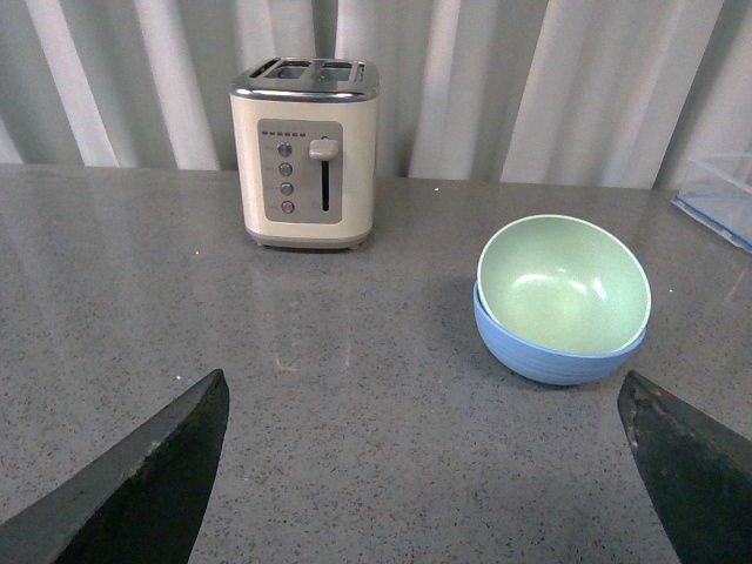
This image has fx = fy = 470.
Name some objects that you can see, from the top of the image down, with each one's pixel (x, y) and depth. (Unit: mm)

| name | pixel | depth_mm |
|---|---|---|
| white curtain | [608, 93] | 713 |
| cream toaster | [306, 129] | 457 |
| clear plastic container | [716, 190] | 671 |
| light green bowl | [556, 282] | 431 |
| light blue bowl | [541, 364] | 339 |

